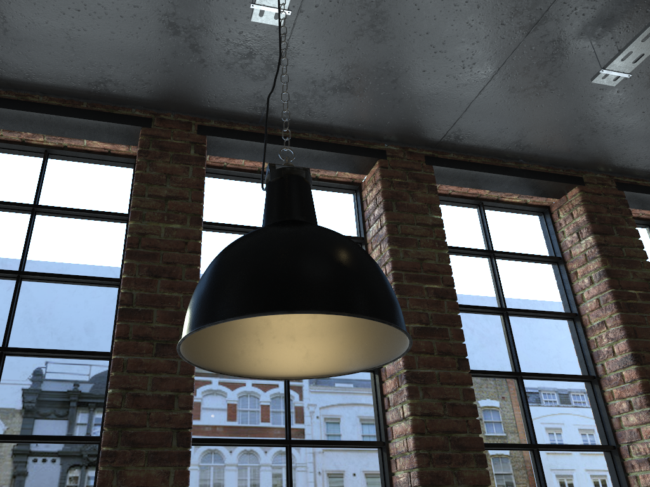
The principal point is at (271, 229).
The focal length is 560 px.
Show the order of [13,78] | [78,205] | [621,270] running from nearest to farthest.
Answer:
[13,78]
[78,205]
[621,270]

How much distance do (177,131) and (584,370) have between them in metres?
2.45

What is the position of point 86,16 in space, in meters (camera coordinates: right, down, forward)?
(-0.74, -0.85, 2.23)

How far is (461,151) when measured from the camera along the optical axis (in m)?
3.07

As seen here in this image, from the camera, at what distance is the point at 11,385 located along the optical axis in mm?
2272

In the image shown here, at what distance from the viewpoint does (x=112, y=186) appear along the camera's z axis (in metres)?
2.80

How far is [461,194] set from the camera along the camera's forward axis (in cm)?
325

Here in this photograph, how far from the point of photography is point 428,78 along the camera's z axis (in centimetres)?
257

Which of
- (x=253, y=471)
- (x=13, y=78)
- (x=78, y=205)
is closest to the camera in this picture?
(x=253, y=471)

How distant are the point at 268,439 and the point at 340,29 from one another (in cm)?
175

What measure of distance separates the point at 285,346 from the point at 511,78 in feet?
5.93

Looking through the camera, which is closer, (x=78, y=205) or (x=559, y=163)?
(x=78, y=205)

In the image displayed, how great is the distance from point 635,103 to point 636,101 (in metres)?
0.01

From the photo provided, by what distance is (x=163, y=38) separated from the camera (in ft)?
7.67

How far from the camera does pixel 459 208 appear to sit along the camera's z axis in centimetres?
327

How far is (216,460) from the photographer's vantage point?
232 centimetres

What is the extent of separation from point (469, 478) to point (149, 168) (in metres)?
1.89

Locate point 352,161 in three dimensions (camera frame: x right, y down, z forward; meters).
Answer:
(0.42, -0.36, 2.94)

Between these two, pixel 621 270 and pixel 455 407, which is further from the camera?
pixel 621 270

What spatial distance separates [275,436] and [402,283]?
89cm

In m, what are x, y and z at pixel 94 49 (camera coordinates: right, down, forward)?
(-0.76, -0.76, 2.38)

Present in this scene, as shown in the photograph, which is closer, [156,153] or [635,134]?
[156,153]

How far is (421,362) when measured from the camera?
243cm
